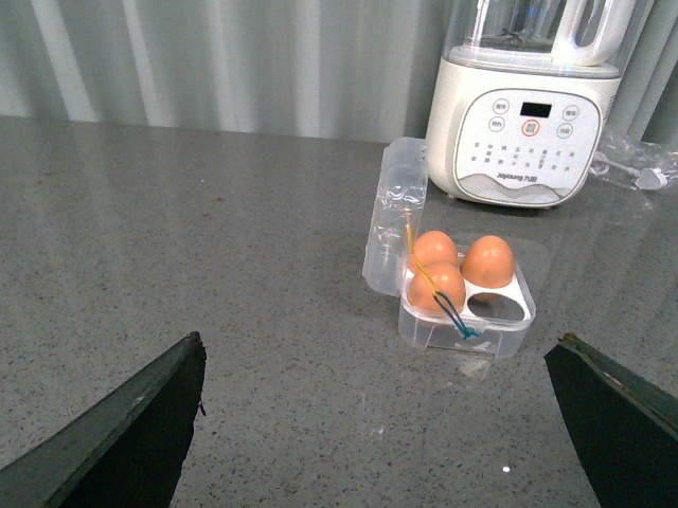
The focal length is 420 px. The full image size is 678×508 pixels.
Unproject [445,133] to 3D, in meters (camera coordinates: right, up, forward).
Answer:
(0.131, 0.155, 0.516)

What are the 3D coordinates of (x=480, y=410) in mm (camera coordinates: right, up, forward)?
(95, -100, 282)

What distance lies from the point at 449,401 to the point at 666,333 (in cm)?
22.2

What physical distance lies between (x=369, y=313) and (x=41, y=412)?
24.0cm

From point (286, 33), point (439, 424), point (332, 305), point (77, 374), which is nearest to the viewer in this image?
point (439, 424)

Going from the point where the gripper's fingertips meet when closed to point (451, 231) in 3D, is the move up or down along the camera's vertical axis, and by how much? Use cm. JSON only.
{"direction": "up", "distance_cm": 5.6}

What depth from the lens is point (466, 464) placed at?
0.249m

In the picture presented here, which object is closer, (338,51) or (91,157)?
(91,157)

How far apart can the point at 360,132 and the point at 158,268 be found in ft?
1.613

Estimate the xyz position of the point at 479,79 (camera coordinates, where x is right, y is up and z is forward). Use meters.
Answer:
(0.157, 0.201, 0.467)

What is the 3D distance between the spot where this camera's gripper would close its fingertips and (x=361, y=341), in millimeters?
234

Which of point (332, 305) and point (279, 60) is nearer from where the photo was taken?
point (332, 305)

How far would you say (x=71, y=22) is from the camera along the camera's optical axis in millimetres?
712

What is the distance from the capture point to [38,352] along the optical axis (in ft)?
1.007

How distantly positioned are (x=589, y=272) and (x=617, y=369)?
0.410m

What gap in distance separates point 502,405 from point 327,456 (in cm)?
12.5

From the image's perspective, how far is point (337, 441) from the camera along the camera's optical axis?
0.847 feet

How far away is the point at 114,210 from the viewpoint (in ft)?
1.645

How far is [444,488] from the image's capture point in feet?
0.774

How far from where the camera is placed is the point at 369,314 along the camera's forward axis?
359 millimetres

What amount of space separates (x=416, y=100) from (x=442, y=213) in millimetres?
298

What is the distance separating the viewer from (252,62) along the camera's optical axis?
72.5 cm

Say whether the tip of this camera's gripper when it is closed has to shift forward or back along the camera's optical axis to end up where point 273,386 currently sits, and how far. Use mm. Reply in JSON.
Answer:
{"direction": "forward", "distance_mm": 189}

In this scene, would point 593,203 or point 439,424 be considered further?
point 593,203

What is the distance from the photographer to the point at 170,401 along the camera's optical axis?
0.267 ft

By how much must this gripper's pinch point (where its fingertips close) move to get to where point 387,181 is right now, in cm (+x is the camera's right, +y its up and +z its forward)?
(2.3, 7.3, 17.6)

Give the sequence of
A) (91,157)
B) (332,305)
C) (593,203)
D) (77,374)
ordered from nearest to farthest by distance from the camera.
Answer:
1. (77,374)
2. (332,305)
3. (593,203)
4. (91,157)
